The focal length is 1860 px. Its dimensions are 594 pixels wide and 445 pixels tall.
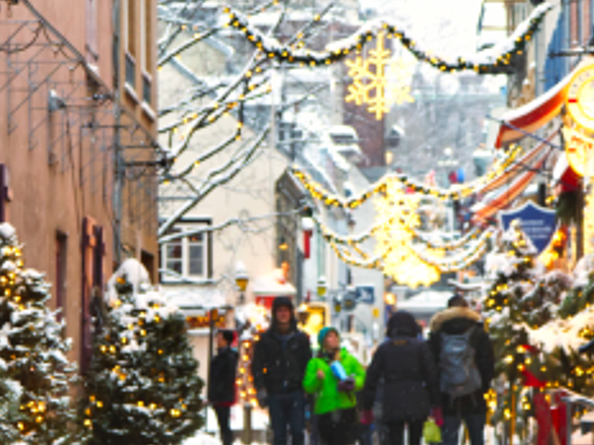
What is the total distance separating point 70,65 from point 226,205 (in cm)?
3915

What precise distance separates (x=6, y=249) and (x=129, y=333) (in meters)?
5.07

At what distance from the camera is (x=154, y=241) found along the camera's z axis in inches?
1104

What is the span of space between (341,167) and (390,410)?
203 feet

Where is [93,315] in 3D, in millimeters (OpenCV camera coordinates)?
(-2266, 1042, 20919)

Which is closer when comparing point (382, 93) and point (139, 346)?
point (139, 346)

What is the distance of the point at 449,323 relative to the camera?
17925 mm

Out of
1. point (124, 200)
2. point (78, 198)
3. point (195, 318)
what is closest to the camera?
point (78, 198)

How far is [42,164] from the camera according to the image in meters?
18.1

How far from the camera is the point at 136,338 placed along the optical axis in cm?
1856

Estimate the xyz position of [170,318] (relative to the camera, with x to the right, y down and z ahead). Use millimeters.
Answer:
(-1282, 974, 18961)

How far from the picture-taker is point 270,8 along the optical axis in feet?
98.3

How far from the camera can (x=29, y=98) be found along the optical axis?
1680 cm

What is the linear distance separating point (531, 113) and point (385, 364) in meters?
5.36

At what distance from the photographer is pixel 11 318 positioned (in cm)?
1319

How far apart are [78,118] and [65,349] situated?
471 centimetres

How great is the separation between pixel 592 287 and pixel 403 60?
8.89m

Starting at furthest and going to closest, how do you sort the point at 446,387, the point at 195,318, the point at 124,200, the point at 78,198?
the point at 195,318
the point at 124,200
the point at 78,198
the point at 446,387

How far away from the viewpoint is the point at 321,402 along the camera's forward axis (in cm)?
1878

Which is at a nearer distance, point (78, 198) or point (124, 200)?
point (78, 198)

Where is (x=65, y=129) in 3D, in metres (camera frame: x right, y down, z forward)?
(-2.40, -0.97, 19.45)

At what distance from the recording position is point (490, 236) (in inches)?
1692

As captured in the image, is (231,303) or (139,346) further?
(231,303)
